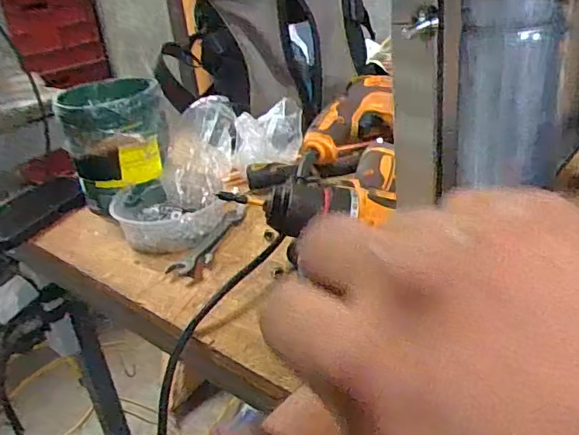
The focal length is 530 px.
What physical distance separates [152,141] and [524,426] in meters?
0.52

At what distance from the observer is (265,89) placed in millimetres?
733

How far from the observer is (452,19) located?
267 millimetres

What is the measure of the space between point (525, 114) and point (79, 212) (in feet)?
1.62

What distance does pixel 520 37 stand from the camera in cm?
24.7

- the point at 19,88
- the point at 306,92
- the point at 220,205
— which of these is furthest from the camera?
the point at 19,88

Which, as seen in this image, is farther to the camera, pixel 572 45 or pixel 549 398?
pixel 572 45

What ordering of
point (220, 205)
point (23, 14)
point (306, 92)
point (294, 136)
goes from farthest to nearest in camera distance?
point (23, 14), point (306, 92), point (294, 136), point (220, 205)

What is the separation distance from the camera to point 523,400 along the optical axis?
11.8cm

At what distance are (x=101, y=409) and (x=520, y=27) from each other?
0.75m

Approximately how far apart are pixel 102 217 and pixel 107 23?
6.580 feet

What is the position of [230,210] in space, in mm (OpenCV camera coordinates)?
(-61, -7, 551)

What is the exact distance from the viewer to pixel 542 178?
0.27 meters

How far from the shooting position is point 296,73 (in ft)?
2.36

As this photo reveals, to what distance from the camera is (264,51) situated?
72.2 cm

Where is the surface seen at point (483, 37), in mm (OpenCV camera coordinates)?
(91, -84, 249)

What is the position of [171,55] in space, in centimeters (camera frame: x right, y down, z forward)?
(-17.0, -23.5, 76.8)

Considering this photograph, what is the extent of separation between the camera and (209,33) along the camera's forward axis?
2.464ft

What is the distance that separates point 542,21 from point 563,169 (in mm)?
76

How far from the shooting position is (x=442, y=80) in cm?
27.8

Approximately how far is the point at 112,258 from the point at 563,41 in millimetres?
423

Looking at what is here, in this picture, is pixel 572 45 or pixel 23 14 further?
pixel 23 14
